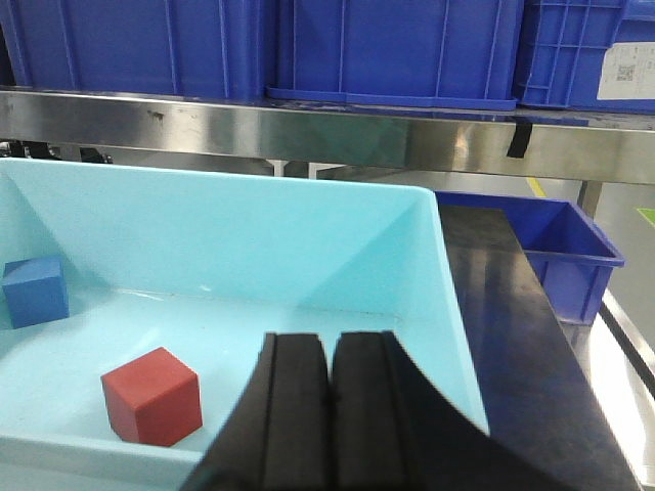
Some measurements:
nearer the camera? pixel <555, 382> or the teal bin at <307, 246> pixel <555, 382>
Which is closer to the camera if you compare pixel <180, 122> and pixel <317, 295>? pixel <317, 295>
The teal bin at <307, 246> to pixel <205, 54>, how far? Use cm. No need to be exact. 37 cm
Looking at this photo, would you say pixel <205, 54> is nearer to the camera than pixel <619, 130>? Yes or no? no
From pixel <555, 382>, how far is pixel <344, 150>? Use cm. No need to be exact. 34 cm
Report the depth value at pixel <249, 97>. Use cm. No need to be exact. 64 cm
